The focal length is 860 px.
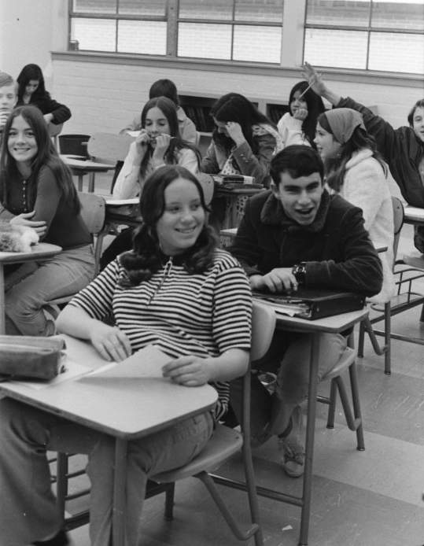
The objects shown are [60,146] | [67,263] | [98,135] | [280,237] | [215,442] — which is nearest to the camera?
[215,442]

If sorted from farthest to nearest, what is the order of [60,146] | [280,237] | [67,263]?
[60,146]
[67,263]
[280,237]

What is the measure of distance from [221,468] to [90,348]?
98 cm

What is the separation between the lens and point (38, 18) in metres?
10.1

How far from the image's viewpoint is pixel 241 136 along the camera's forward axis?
17.5 ft

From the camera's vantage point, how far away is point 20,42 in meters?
10.1

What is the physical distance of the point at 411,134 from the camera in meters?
5.20

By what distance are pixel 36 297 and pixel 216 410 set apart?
1560 millimetres

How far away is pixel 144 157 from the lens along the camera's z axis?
480cm

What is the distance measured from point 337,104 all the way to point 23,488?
4.04 m

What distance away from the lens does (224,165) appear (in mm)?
5418

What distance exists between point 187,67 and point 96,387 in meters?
7.76

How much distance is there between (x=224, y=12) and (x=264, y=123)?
4.04 metres

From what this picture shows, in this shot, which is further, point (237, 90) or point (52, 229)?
point (237, 90)

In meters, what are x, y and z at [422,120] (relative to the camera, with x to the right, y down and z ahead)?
(1.26, -0.91, 5.14)

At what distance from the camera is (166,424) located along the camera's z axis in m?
1.70

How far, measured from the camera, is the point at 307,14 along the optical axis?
28.3ft

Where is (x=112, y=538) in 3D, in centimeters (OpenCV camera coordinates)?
(-22, 57, 186)

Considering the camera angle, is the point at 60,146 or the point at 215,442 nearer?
the point at 215,442

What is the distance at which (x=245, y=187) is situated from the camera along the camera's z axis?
4898 mm

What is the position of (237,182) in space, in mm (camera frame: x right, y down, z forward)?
(143, -513, 4898)

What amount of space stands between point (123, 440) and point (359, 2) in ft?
24.1

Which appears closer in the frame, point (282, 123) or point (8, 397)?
point (8, 397)
